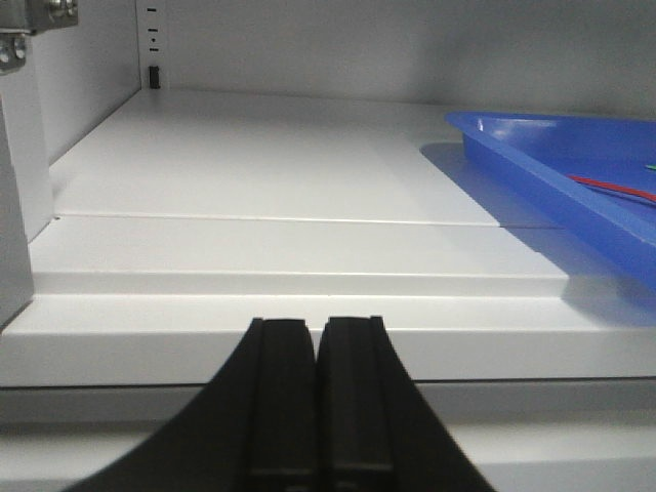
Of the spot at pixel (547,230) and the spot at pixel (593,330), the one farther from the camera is the spot at pixel (547,230).
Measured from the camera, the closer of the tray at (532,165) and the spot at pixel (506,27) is the tray at (532,165).
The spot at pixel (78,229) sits 231 mm from the camera.
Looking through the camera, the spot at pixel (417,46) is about 570 mm away.
